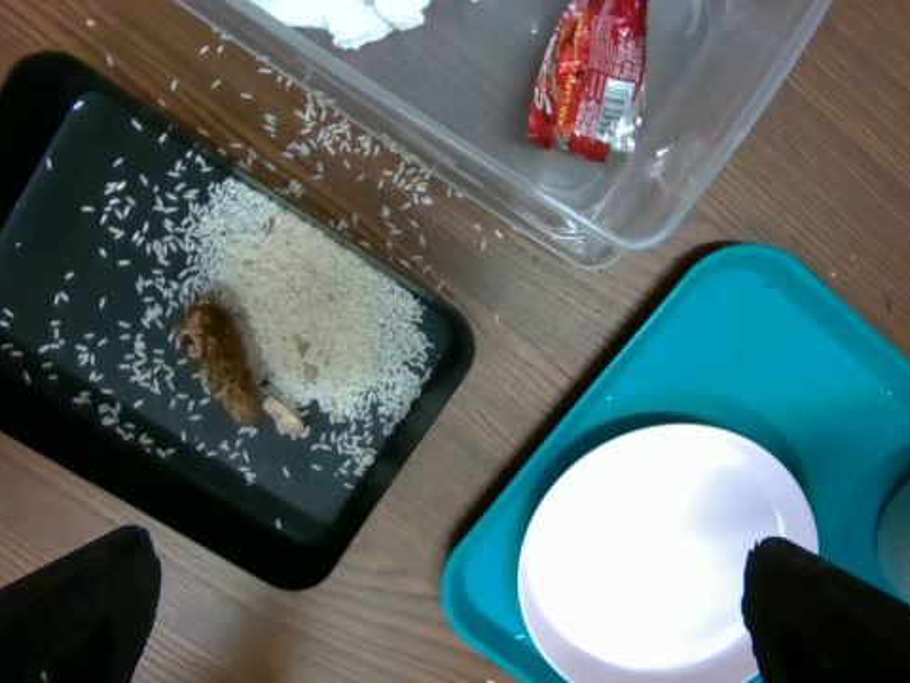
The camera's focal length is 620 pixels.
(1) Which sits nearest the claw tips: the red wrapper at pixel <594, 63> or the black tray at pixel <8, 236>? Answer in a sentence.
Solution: If you compare the red wrapper at pixel <594, 63> and the black tray at pixel <8, 236>, the one nearest the gripper jaws is the red wrapper.
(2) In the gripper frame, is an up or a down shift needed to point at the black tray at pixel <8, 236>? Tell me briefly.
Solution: The gripper should go down.
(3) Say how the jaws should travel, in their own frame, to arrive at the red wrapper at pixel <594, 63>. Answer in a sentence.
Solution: You'd move 7.1 cm to the right, 6.3 cm up and 28.0 cm forward.
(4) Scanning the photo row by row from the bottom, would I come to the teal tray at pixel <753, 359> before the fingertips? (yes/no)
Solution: No.
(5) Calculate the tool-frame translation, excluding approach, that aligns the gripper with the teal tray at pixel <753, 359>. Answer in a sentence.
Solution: The gripper should go 18.3 cm to the right and 10.3 cm down.
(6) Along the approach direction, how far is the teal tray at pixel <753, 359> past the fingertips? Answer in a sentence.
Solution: In the gripper's forward direction, the gap from the tips to the teal tray at pixel <753, 359> measures 26.5 cm.
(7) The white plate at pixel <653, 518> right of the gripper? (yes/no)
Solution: Yes
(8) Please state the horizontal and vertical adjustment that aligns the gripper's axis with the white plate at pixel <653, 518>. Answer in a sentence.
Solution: Move the gripper 12.3 cm to the right and 19.7 cm down.
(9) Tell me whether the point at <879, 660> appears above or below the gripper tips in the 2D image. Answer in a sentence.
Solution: The point at <879, 660> appears below the gripper tips in the 2D image.
